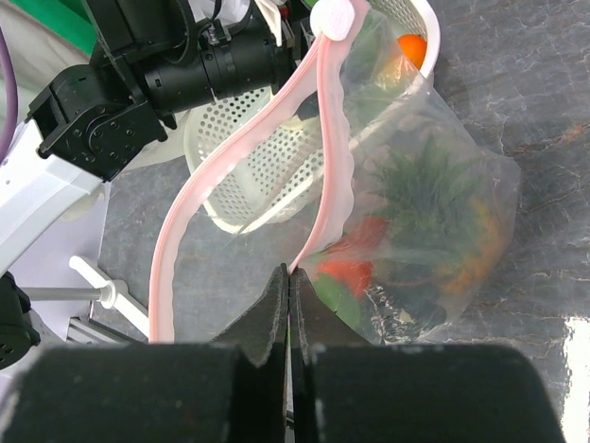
How much extra depth does the surface at x=60, y=259 have over the surface at x=516, y=186? 45 cm
How far away does the surface at x=159, y=367 sit from the point where this was shot? 3 cm
distance from the surface at x=159, y=367 to the surface at x=545, y=420? 3 cm
closer to camera: the surface at x=255, y=22 or the surface at x=320, y=43? the surface at x=320, y=43
Give me the depth of the surface at x=545, y=420. 3 cm
Distance, the surface at x=255, y=22 to the surface at x=516, y=186? 30 cm
Tell me how far into the scene the surface at x=568, y=396 sits, measured from the camera. 33 cm
